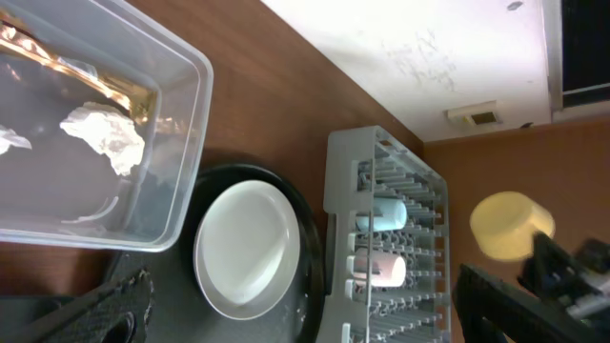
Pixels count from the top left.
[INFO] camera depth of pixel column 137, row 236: 27.8 cm.
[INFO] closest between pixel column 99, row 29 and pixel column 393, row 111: Pixel column 99, row 29.
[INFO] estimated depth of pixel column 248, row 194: 45.2 cm.
